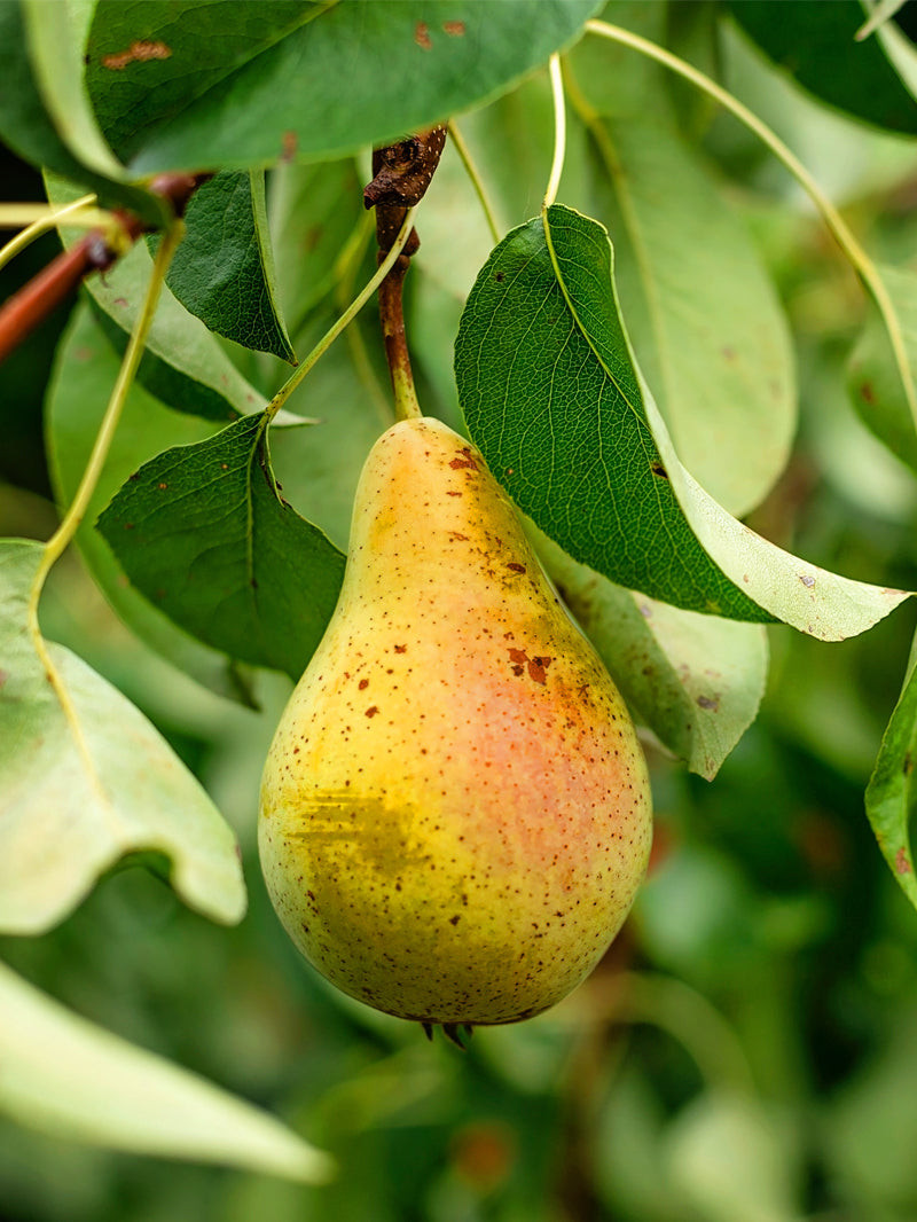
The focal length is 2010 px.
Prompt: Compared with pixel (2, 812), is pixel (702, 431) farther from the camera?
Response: Yes

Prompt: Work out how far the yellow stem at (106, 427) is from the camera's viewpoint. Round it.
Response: The camera is 29 cm from the yellow stem at (106, 427).

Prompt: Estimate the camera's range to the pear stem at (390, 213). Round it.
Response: About 33 cm from the camera.

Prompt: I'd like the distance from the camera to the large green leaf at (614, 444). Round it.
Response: It's roughly 32 cm from the lens.

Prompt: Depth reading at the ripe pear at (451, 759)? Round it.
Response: Close to 30 cm.

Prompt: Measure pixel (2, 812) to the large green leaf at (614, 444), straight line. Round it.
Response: I get 11 cm.

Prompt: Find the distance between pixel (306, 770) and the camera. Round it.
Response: Roughly 31 cm from the viewpoint.

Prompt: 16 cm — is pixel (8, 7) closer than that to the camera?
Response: No

